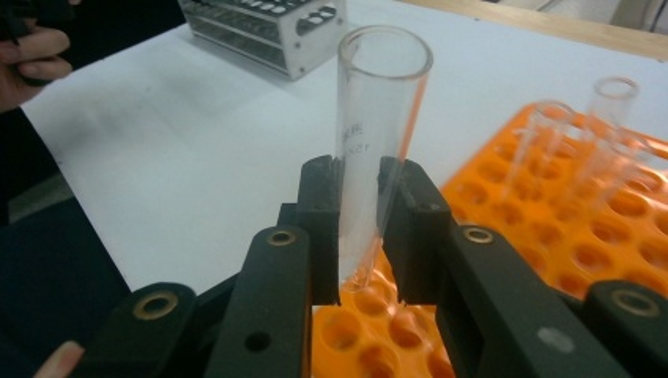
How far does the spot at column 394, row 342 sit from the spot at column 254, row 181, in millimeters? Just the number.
194

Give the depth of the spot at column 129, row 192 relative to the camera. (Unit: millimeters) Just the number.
319

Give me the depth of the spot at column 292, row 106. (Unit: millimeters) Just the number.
374

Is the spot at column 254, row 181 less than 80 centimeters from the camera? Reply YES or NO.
YES

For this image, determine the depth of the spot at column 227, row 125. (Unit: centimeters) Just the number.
36.7

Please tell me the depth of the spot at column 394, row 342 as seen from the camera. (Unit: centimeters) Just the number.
15.9

